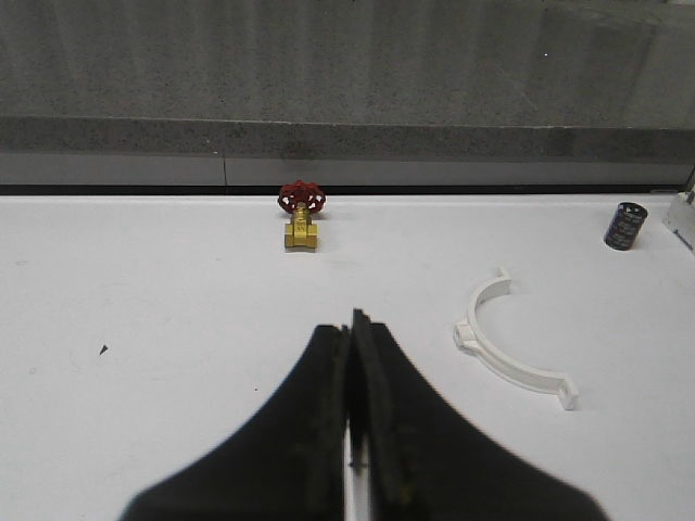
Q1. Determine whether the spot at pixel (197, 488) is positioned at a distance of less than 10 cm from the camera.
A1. yep

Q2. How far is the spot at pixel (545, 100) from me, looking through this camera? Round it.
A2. The camera is 66 cm from the spot at pixel (545, 100).

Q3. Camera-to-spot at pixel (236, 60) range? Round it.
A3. Estimated at 68 cm.

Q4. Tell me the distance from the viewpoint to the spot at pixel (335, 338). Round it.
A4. Somewhere near 12 cm.

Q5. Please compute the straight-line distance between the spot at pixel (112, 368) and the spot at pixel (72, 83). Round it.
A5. Close to 36 cm.

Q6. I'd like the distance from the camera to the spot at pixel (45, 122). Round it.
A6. Roughly 55 cm from the viewpoint.

